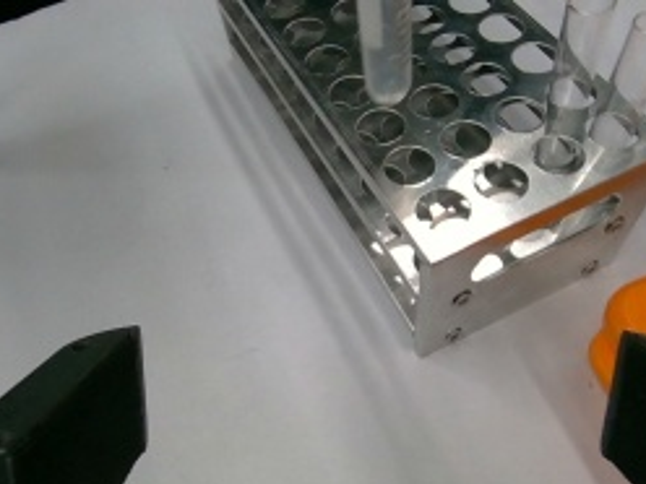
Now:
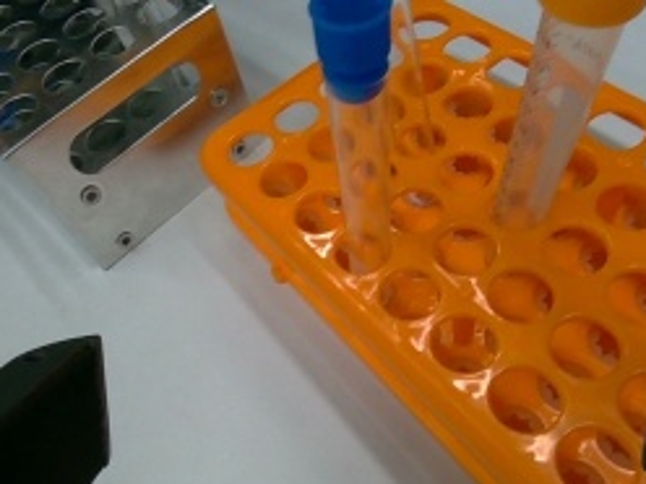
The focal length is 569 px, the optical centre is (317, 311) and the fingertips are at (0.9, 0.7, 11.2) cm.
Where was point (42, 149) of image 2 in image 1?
[462, 260]
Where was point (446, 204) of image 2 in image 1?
out of view
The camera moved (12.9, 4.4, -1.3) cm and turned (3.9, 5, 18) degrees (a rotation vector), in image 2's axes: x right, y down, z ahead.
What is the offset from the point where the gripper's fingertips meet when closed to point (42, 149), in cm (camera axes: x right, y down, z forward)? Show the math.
Same point in image 1: (462, 260)
Lens distortion: small
With the camera's turn undone = (462, 260) rotated by (-3.9, -5, -18) degrees = (394, 265)
Shift in x = 394 − 42 = 352 px
Pixels from centre = 394 − 317 = 77 px
Depth = (focal length × move right − pixels from centre × move ahead) / shift = (569 × 12.9 − 77 × (-1.3)) / 352 = (7340.1 − (-100.1)) / 352 = 7440.2 / 352 = 21.1 cm
Right of the camera = (x − centre x) × depth / focal length = (42 − 317) × 21.1 / 569 = -10.2 cm
Down from the camera = (y − centre y) × depth / focal length = (149 − 311) × 21.1 / 569 = -6.0 cm
Offset = (right, down, depth) − fingertips = (-10.2, -6.0, 21.1) − (0.9, 0.7, 11.2) = (-11.1, -6.7, 9.9) cm
Is that point where the fingertips would close? no
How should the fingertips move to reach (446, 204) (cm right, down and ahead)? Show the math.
Same point in image 1: out of view, so can't triangulate
Depth ≈ 18.2 cm
Right of the camera = (x − centre x) × depth / focal length = (446 − 317) × 18.2 / 569 = 4.1 cm
Down from the camera = (y − centre y) × depth / focal length = (204 − 311) × 18.2 / 569 = -3.4 cm
Offset = (right, down, depth) − fingertips = (4.1, -3.4, 18.2) − (0.9, 0.7, 11.2) = (3.2, -4.1, 7.0) cm
Is that point where the fingertips would close? no
